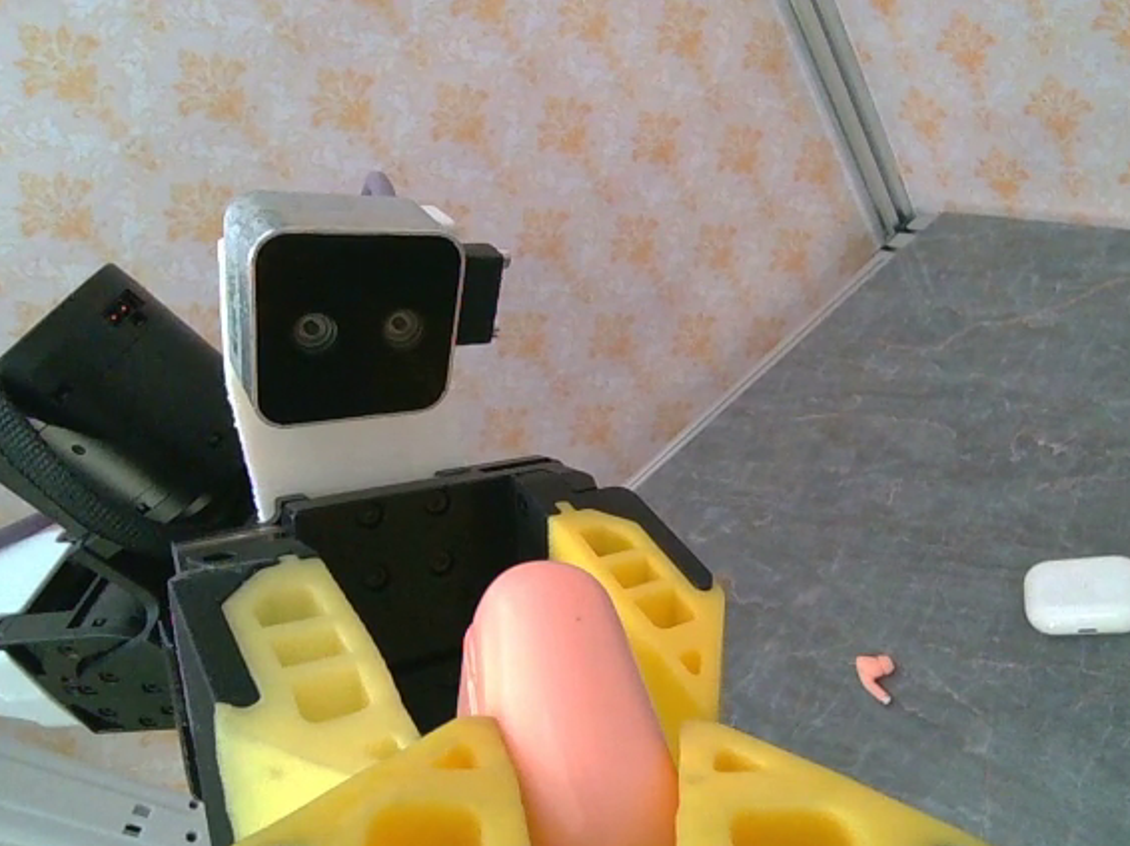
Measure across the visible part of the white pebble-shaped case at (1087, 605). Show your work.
True size ~ 4.3 cm
Edges: (1086, 556), (1089, 634)
Size in the image = sqrt((1089 - 1086)**2 + (634 - 556)**2) = 78 px
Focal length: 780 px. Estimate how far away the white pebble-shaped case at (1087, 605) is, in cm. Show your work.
Distance = focal length * true size / size in the image = 780 * 4.3 / 78 = 43.0 cm
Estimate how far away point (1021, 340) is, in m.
0.603
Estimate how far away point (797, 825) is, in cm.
7.1
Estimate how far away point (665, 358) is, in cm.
81.8
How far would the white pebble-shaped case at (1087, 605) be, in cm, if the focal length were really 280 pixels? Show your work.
Distance = focal length * true size / size in the image = 280 * 4.3 / 78 = 15.4 cm
